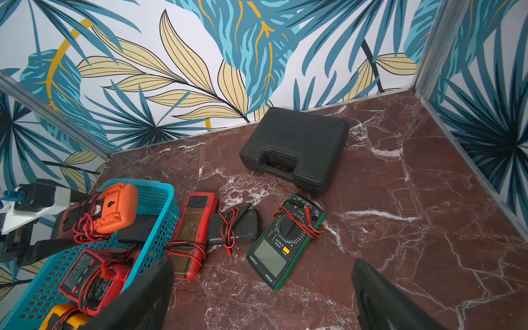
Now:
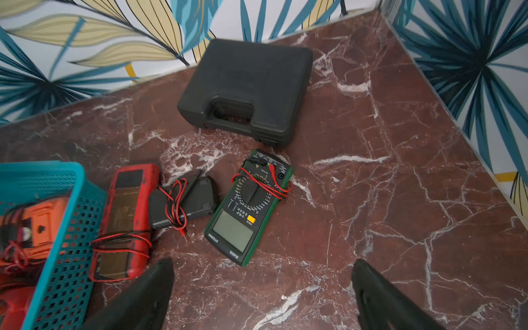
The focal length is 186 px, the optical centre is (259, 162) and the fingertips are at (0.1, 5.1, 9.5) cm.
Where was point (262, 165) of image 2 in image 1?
[300, 207]
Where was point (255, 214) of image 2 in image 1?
[289, 246]
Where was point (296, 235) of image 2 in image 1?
[324, 274]
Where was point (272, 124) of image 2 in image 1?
[311, 175]
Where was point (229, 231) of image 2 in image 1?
[266, 258]
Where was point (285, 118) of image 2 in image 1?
[322, 171]
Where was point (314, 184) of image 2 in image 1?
[344, 231]
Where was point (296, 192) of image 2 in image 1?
[327, 235]
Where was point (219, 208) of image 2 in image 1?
[261, 237]
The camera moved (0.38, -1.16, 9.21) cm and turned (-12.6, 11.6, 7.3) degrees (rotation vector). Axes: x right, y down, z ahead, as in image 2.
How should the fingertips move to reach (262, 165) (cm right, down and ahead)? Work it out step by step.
In image 1: (300, 207)
Lens distortion: small
Without the rotation = (300, 207) rotated by (12.6, -11.6, -7.3) degrees = (264, 162)
Shift in y = 162 - 165 = -3 px, too small to triangulate
Estimated depth ~ 32.1 cm
Right of the camera = (x - centre x) * depth / focal length = (262 - 259) * 32.1 / 186 = 0.5 cm
Down from the camera = (y - centre y) * depth / focal length = (165 - 162) * 32.1 / 186 = 0.5 cm
From the fingertips = (right, down, depth) - fingertips = (0.5, 0.5, 32.1) - (0.1, 5.1, 9.5) = (0.4, -4.6, 22.6) cm
Between the fingers? no
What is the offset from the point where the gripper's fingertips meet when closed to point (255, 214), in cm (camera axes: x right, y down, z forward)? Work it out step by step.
In image 1: (289, 246)
Lens distortion: small, but non-square pixels can throw off triangulation
Estimated depth ~ 30.1 cm
Right of the camera ~ -0.7 cm
Down from the camera ~ 7.8 cm
From the fingertips = (right, down, depth) - fingertips = (-0.7, 7.8, 30.1) - (0.1, 5.1, 9.5) = (-0.8, 2.7, 20.6) cm
Between the fingers? no
